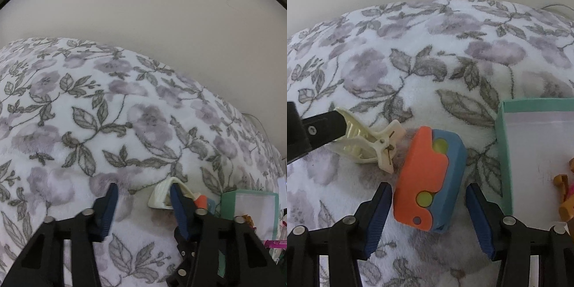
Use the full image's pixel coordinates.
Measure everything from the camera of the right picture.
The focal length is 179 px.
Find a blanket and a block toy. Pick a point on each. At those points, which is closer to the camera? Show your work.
Blanket: pixel (438, 57), depth: about 17.4 cm
Block toy: pixel (429, 181), depth: about 11.4 cm
Comparison: 11.4 < 17.4
Answer: block toy
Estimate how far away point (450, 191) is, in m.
0.11
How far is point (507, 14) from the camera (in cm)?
20.3
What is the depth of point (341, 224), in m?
0.07
